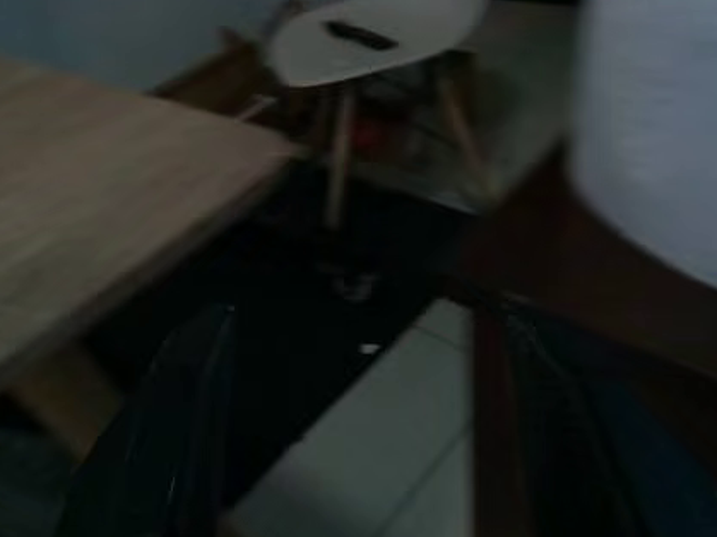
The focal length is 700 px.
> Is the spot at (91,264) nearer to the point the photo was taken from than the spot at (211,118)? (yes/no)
yes
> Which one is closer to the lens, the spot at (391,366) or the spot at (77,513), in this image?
the spot at (77,513)
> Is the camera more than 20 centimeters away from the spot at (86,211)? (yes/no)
yes
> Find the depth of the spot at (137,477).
~7.2 centimeters
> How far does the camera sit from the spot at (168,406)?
~8.0 centimeters
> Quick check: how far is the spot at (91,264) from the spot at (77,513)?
~23.9 centimeters
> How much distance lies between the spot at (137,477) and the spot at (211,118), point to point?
~33.6 centimeters
